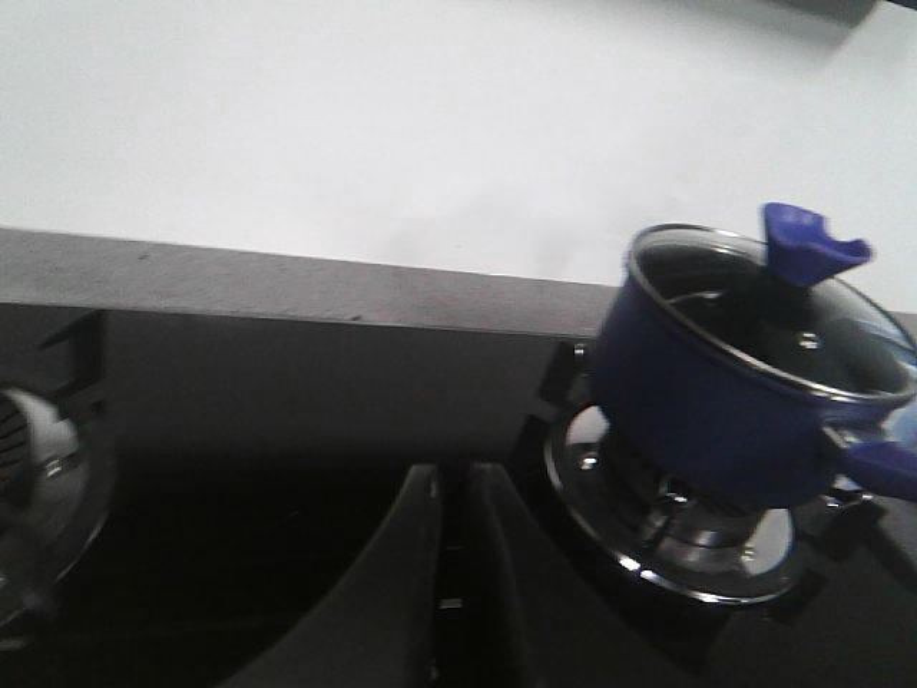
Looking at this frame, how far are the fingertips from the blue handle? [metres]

roughly 0.273 m

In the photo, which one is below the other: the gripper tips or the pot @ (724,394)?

the gripper tips

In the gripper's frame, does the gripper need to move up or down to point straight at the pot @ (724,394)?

down

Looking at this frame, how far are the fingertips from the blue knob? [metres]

roughly 0.301 m

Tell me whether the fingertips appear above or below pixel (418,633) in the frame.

above

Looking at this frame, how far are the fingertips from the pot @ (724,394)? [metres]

roughly 0.262 m

